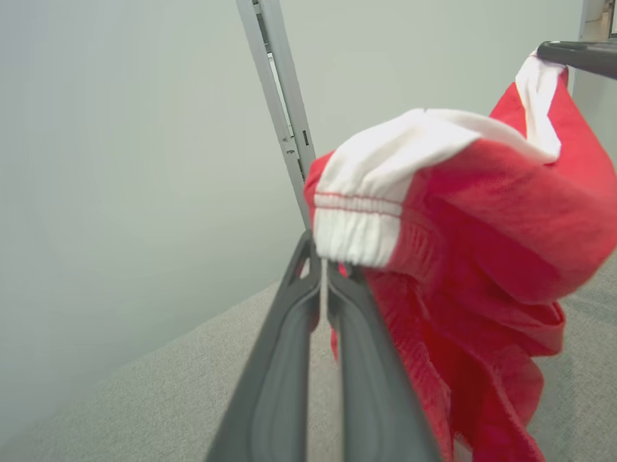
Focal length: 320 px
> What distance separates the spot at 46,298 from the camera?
58.4 centimetres
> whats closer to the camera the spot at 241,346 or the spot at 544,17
the spot at 241,346
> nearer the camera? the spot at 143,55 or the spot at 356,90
the spot at 143,55
